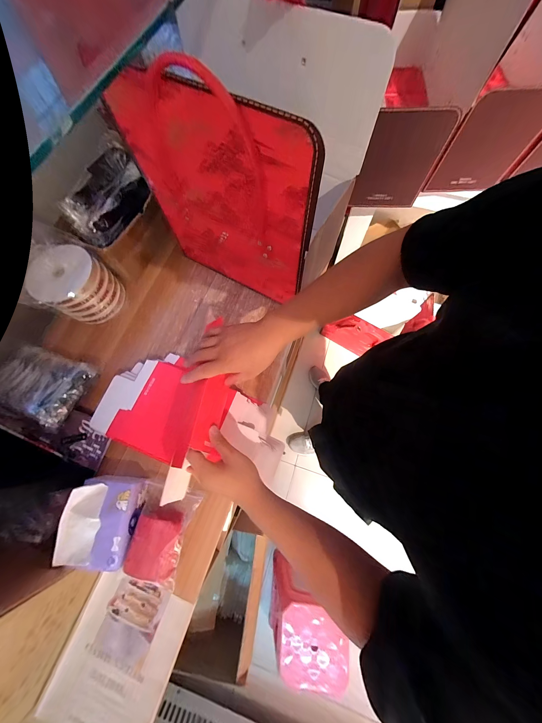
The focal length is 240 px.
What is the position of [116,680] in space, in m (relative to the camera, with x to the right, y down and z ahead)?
(-0.290, 0.595, 0.440)

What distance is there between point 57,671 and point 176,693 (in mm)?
788

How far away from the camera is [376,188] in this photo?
62.7cm

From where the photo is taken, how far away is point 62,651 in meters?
0.451

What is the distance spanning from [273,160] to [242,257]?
0.702ft

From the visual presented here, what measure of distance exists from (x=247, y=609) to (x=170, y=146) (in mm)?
1278

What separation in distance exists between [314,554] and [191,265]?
0.654 m

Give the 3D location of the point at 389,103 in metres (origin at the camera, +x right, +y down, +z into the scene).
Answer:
(0.331, -0.723, 0.660)

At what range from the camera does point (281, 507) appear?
318 mm

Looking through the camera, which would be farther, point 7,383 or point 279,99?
point 7,383

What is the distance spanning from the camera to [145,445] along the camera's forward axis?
1.507 ft

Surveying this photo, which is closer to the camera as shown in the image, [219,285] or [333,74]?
[333,74]

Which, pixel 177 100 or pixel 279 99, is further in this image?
pixel 279 99

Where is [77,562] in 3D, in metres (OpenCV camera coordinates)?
(-0.327, 0.340, 0.398)

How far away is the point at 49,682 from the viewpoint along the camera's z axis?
0.441 m

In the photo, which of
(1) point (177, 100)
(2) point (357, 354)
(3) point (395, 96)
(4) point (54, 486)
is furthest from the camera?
(2) point (357, 354)

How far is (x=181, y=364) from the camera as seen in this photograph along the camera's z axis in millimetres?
532

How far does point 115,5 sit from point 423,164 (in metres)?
0.639

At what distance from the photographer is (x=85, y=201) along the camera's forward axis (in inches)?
20.39

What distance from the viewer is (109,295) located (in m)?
0.555

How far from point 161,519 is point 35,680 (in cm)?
33.8

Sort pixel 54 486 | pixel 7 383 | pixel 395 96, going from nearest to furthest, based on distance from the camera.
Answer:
pixel 54 486 < pixel 7 383 < pixel 395 96

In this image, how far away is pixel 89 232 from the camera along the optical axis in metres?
0.531
